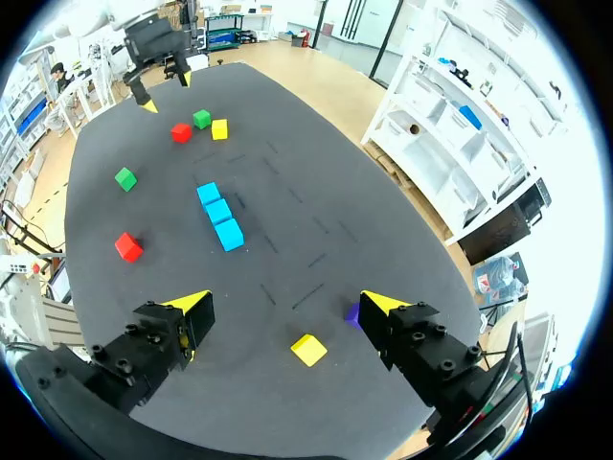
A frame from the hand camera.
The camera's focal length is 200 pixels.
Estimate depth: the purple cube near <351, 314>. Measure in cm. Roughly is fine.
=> Approximately 25cm.
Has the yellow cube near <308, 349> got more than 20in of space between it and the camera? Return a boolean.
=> false
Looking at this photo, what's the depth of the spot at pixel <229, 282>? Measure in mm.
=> It's roughly 256mm from the lens.
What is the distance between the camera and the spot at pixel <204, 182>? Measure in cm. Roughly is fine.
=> Maybe 32cm.
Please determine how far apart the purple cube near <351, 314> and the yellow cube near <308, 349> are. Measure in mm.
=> Estimated: 80mm.
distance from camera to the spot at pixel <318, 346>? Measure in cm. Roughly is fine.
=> It's 21cm away.
